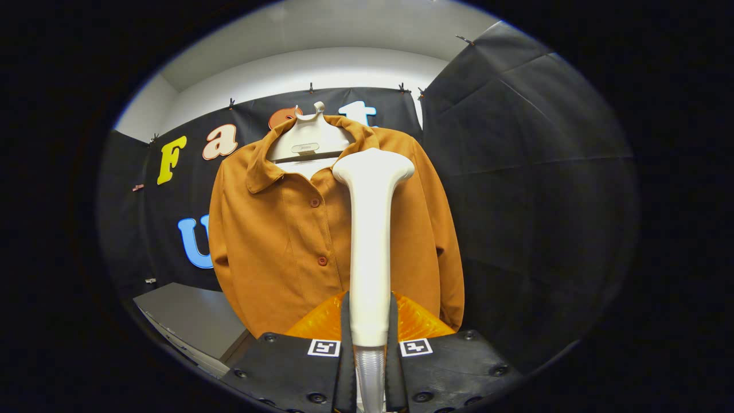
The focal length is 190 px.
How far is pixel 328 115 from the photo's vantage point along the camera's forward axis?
87.7 centimetres

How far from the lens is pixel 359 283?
11.7 cm

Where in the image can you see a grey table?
(192, 321)

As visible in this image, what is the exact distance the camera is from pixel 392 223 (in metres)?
0.297

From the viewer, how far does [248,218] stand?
0.903 feet

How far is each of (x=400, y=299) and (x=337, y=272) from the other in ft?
0.593

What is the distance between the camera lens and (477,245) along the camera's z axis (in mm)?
654

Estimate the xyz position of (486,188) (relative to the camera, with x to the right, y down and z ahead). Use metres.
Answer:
(0.440, -0.112, 0.607)

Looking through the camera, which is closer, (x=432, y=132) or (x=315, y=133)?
(x=315, y=133)

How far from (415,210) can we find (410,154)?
0.122 m

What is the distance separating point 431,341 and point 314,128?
38.9cm

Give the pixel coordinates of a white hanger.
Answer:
(309, 143)

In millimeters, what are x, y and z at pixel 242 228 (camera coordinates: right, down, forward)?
(-221, 27, 272)

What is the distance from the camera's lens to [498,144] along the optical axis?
51.7 centimetres

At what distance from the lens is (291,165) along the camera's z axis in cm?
29.7

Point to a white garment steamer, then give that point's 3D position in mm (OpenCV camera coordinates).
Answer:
(370, 241), at (0, 22, 130)

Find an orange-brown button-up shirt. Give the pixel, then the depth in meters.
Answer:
(287, 235), 0.282 meters

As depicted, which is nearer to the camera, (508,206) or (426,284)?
(426,284)

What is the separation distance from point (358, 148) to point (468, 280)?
735mm

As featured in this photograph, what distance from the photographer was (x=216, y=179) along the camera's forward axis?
0.937 ft

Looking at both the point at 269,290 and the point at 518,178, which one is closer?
the point at 269,290
